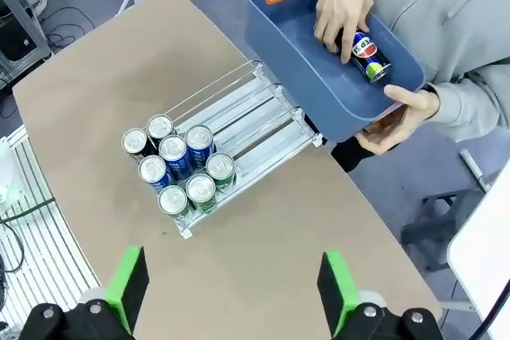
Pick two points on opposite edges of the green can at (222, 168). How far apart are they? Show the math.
Actual size ≈ 4.8 cm
Edges: (210, 175), (234, 163)
Size in the image = √((234 - 210)² + (175 - 163)²) = 27 px
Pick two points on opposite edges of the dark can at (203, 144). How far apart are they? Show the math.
Actual size ≈ 4.6 cm
Edges: (189, 149), (213, 142)
Size in the image = √((213 - 189)² + (149 - 142)²) = 25 px
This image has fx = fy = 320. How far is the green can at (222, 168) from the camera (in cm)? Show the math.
Distance from the camera = focal length · actual size / size in the image = 320 · 4.8 / 27 = 56.9 cm
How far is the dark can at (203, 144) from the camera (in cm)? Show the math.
Distance from the camera = focal length · actual size / size in the image = 320 · 4.6 / 25 = 58.9 cm
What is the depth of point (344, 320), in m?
0.097
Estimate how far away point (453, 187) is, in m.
1.620
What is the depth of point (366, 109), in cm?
51.9
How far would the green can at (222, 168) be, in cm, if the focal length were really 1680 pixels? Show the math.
Distance from the camera = focal length · actual size / size in the image = 1680 · 4.8 / 27 = 298.7 cm
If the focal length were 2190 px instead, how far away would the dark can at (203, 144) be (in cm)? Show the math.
Distance from the camera = focal length · actual size / size in the image = 2190 · 4.6 / 25 = 403.0 cm
